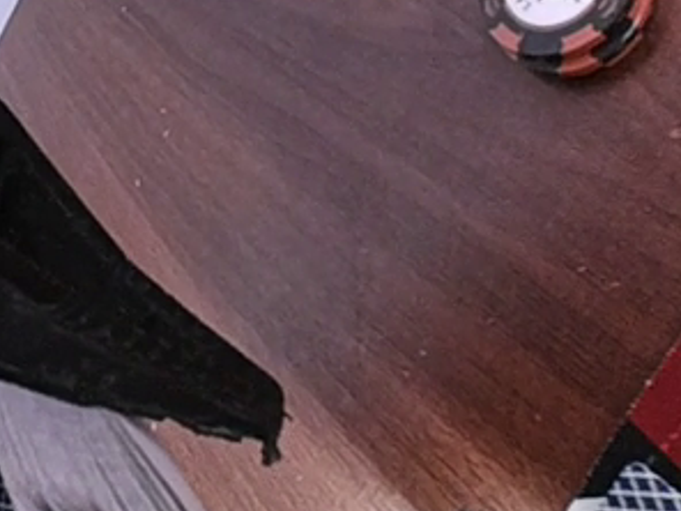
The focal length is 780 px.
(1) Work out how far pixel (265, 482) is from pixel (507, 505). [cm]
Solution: About 7 cm, straight-line.
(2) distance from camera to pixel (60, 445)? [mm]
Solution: It's 87 mm away.
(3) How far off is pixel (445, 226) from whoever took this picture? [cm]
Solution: It's roughly 18 cm from the lens.
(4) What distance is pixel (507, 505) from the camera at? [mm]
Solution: About 157 mm.
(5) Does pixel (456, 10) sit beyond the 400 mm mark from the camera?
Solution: No
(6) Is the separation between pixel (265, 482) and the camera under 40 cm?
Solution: Yes
